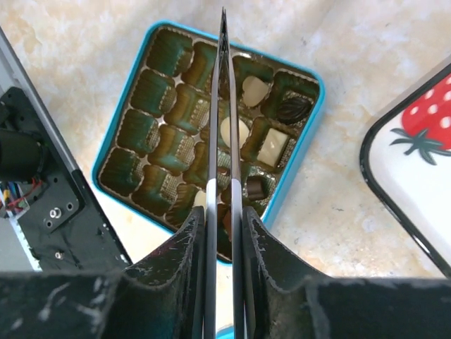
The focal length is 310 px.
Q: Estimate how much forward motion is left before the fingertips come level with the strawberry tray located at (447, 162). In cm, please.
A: Around 9.7 centimeters forward.
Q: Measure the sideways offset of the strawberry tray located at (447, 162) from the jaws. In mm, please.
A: 192 millimeters right, roughly.
